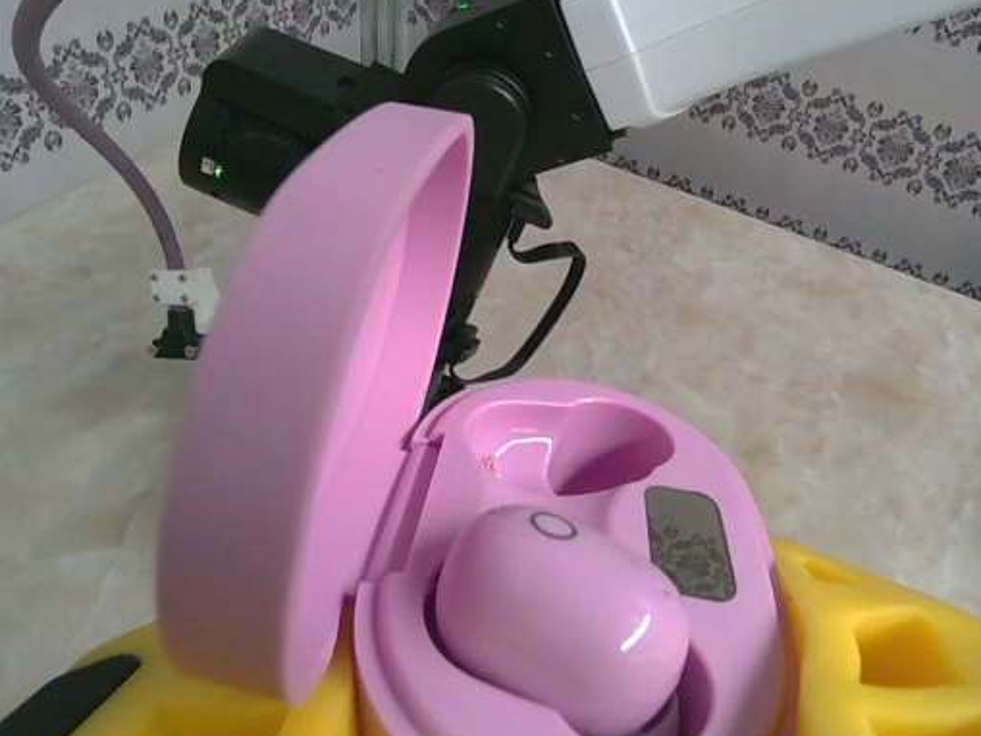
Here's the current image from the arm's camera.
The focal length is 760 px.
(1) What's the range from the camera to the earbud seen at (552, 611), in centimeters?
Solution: I'd estimate 5.8 centimeters.
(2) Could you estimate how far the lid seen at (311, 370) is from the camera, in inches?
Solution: Depth: 2.0 inches.
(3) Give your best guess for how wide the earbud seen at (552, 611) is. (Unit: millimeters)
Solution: Around 14 millimeters, I'd say.
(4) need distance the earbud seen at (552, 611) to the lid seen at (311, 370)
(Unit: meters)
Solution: My estimate is 0.026 meters.
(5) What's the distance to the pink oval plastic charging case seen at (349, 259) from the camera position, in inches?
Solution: Around 2.1 inches.
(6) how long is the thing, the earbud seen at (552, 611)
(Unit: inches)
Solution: Somewhere around 0.8 inches.
